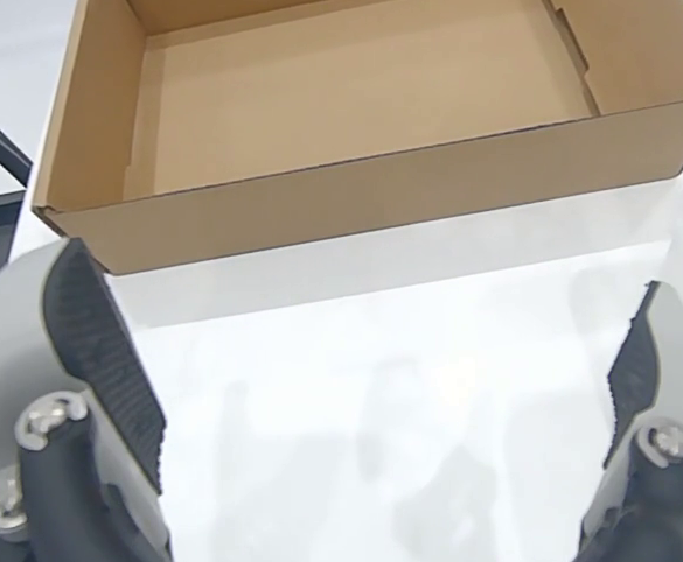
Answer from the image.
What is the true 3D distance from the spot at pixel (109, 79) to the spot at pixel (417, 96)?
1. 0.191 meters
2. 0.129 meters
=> 1.
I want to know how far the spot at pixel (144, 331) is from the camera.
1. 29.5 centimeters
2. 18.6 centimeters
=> 1.
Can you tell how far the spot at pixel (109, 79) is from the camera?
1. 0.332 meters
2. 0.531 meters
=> 1.
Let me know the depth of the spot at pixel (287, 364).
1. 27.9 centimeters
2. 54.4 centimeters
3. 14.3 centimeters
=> 1.
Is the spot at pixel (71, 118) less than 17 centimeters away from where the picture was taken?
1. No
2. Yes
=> 1.
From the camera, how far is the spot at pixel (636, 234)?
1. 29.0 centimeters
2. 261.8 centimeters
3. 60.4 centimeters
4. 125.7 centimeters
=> 1.
